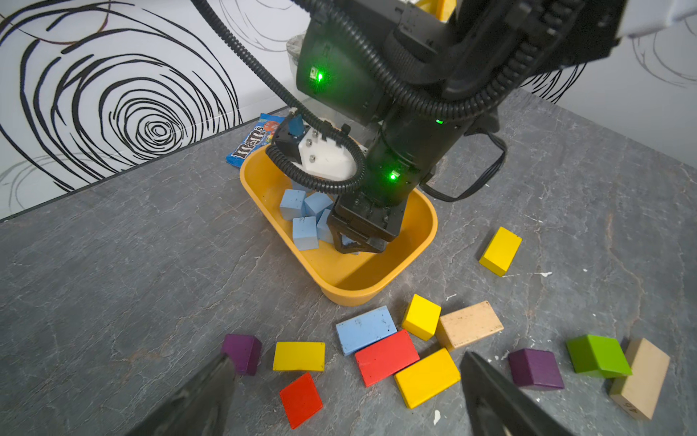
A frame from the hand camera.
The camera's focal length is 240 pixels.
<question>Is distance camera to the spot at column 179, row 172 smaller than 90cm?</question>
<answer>yes</answer>
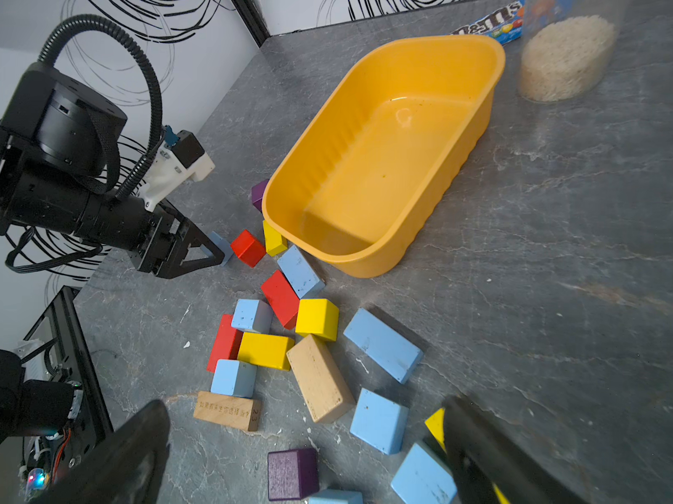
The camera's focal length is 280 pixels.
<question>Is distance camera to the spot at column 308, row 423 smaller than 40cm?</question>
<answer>yes</answer>
